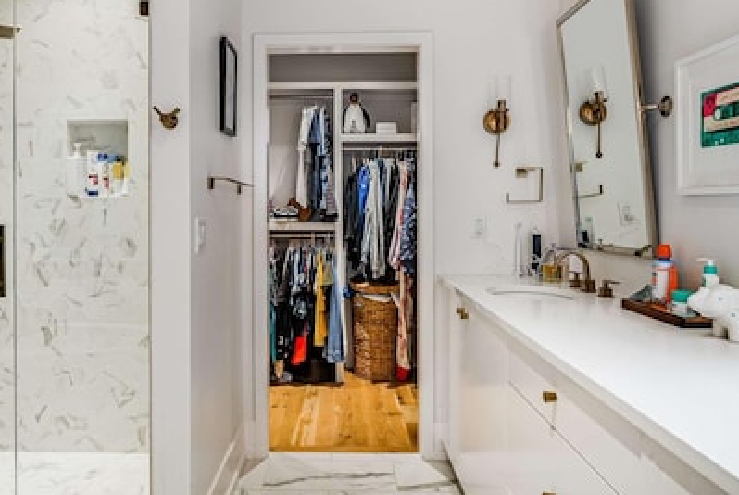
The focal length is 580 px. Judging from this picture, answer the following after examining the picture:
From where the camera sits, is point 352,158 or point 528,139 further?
point 352,158

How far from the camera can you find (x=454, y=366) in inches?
109

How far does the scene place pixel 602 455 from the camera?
121cm

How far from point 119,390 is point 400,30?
2223mm

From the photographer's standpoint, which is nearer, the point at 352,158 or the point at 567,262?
the point at 567,262

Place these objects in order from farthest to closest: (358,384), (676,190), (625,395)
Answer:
(358,384), (676,190), (625,395)

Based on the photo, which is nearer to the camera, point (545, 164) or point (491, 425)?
point (491, 425)

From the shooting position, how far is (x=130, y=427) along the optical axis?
8.90ft

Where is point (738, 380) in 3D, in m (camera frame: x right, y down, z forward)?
(0.72, 0.26, 1.20)

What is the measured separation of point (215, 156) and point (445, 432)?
1776 millimetres

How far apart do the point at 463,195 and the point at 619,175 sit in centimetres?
84

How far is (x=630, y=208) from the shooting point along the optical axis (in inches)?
88.3

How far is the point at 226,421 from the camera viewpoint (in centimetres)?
256

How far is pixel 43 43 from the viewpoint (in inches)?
95.1

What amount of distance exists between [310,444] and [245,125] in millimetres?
1729

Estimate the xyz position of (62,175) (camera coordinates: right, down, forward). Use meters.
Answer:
(-1.36, -0.32, 2.47)

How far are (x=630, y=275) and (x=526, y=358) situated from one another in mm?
934

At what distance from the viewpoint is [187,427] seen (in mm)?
1901

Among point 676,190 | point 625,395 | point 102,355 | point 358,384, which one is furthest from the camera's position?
point 358,384

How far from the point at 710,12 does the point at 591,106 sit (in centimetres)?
67

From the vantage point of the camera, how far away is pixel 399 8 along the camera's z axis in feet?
9.51

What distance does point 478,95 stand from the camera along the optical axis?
9.67 feet

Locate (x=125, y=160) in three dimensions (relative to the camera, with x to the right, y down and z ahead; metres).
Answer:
(-1.09, -0.39, 2.51)
